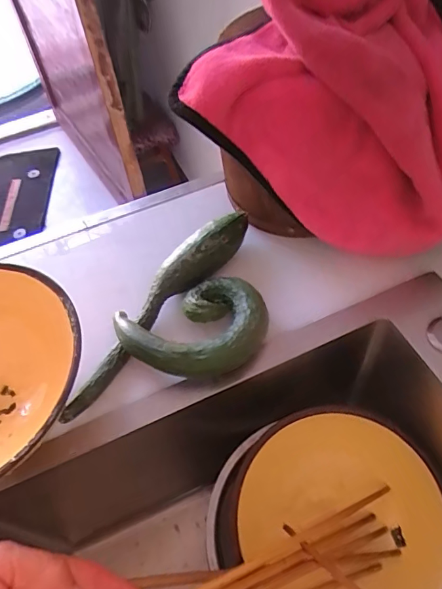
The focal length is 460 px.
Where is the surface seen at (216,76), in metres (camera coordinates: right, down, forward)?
(-0.003, -0.158, 0.333)

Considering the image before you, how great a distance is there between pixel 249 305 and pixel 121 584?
21.6 cm

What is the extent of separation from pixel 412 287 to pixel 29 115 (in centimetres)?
228.1

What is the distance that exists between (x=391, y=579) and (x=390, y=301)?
0.792 ft

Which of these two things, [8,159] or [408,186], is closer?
[408,186]

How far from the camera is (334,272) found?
1.438 feet

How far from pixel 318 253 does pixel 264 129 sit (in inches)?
5.61

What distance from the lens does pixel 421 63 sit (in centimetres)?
34.1

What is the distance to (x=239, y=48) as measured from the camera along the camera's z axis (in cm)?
35.7

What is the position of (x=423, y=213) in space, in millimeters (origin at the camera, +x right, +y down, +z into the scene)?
(158, -63, 358)

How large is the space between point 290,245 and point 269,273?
3.7 centimetres

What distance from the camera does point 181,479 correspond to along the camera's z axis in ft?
1.55

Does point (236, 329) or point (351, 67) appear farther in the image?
point (236, 329)

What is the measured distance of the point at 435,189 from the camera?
348 millimetres

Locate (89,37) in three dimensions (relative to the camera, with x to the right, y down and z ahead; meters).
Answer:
(-0.279, -0.547, 0.975)

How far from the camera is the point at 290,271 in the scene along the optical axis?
0.44 metres

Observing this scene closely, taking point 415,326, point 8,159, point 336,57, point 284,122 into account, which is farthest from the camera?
point 8,159

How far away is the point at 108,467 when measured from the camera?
376 millimetres

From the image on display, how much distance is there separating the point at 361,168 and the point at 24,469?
33.5 cm

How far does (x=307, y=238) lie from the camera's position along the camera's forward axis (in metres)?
0.46

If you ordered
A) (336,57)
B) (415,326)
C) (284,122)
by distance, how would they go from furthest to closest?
(415,326)
(284,122)
(336,57)

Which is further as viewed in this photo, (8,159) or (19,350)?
(8,159)

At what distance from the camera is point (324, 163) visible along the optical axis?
1.178 feet
